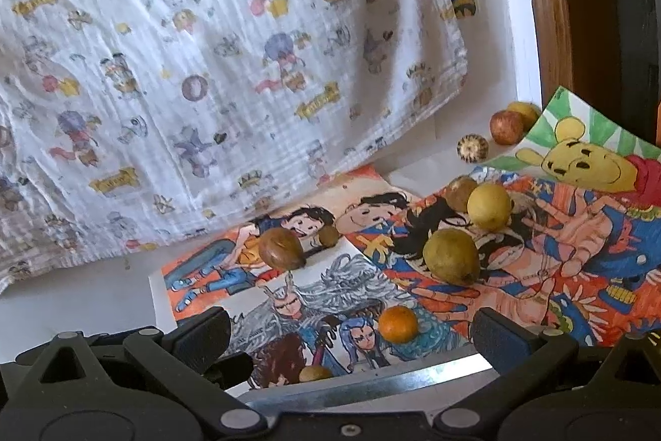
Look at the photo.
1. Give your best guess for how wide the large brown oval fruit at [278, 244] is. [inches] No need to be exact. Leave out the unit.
2
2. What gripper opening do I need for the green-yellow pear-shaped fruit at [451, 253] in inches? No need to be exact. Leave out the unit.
2
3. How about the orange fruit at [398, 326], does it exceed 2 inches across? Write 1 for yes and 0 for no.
0
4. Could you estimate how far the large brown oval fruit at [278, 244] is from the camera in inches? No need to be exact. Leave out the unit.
17
